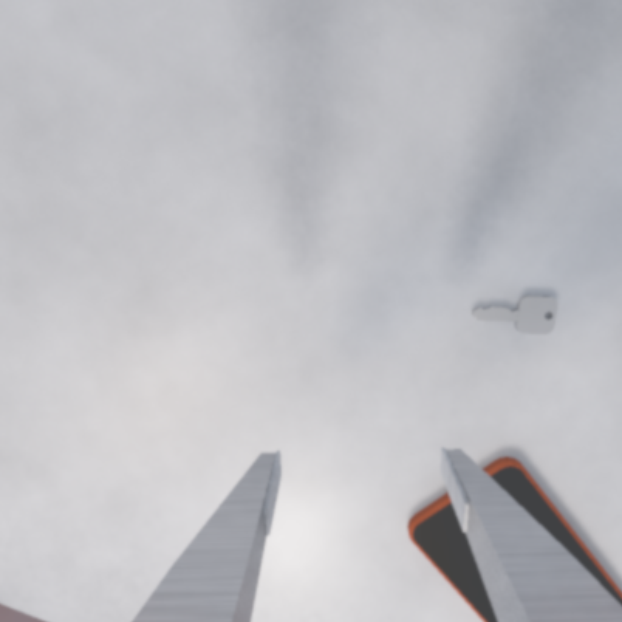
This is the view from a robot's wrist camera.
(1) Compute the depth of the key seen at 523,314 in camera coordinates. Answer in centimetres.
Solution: Close to 22.9 centimetres.
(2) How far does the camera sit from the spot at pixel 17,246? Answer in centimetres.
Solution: Its depth is about 24.0 centimetres.
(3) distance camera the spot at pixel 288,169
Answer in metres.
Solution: That's 0.226 metres.
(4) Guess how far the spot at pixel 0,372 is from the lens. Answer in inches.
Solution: The spot at pixel 0,372 sits about 10.0 inches away.
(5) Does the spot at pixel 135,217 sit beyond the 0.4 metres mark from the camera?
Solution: No.
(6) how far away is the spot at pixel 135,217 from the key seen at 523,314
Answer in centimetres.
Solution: They're about 19.4 centimetres apart.
